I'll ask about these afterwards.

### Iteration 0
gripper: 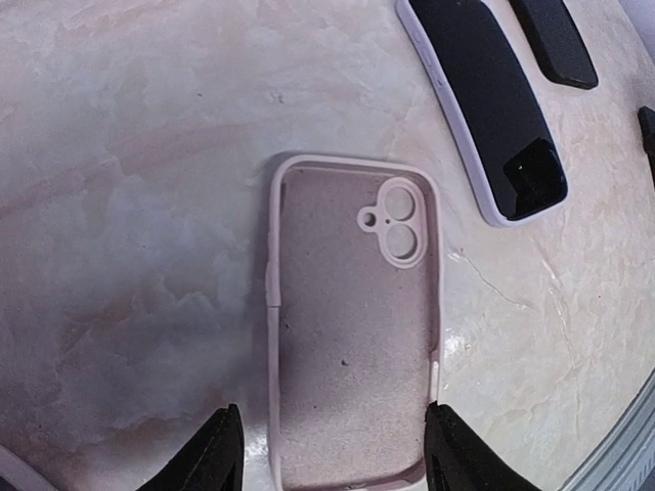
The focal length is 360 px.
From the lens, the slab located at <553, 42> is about 21.0cm away.

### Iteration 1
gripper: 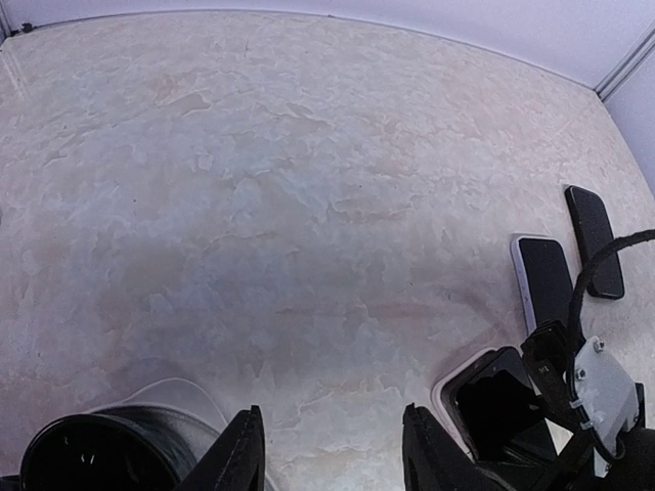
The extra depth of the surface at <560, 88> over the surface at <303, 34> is 12.5cm.

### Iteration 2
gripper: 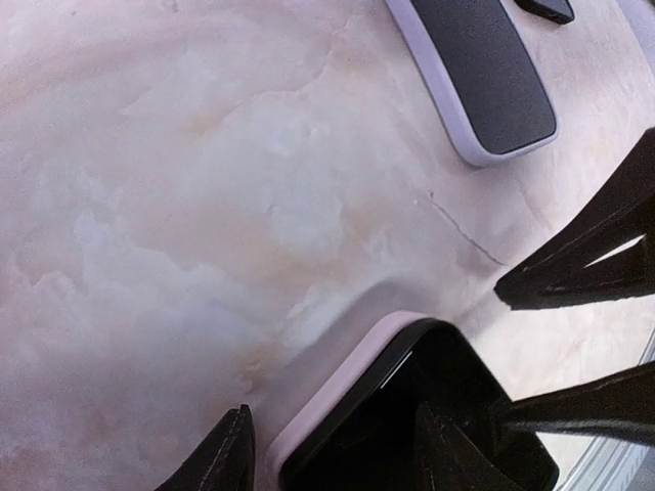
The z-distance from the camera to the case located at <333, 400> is 9.9cm.
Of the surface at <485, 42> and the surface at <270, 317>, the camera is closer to the surface at <270, 317>.
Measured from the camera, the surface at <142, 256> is 9.1cm away.
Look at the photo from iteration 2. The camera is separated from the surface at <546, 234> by 15.4cm.
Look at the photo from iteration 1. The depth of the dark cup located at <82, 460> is 15.3cm.
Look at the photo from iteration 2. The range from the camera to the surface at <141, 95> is 9.3cm.
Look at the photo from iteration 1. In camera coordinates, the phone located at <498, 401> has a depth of 23.2cm.
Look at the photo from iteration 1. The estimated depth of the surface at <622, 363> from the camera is 31.4cm.
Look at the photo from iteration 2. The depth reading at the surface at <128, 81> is 9.1cm.
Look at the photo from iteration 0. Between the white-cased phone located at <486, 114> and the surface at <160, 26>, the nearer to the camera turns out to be the surface at <160, 26>.
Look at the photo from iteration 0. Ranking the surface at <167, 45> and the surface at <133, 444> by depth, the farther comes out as the surface at <167, 45>.
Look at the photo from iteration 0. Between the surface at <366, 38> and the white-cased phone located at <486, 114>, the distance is 7.7cm.
